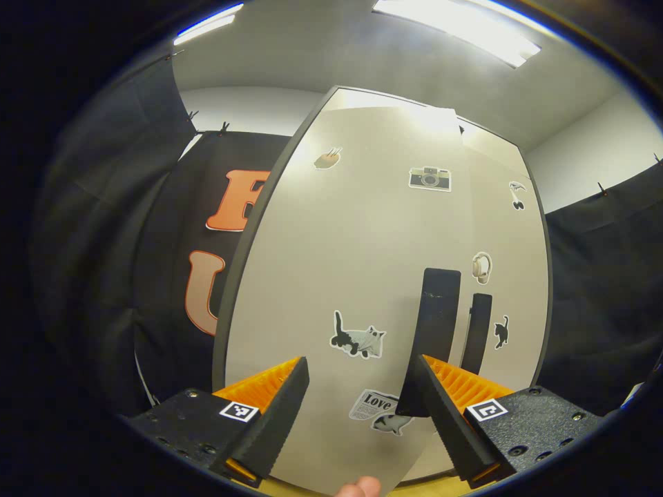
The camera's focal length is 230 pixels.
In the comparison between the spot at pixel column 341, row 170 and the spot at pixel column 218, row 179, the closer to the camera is the spot at pixel column 341, row 170.
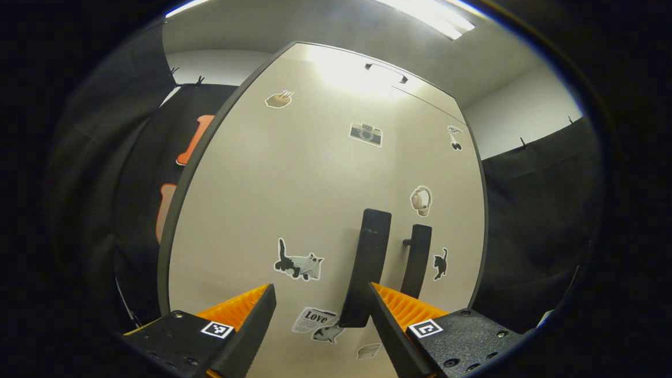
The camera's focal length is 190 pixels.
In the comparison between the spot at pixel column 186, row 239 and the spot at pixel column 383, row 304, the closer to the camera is the spot at pixel column 383, row 304.
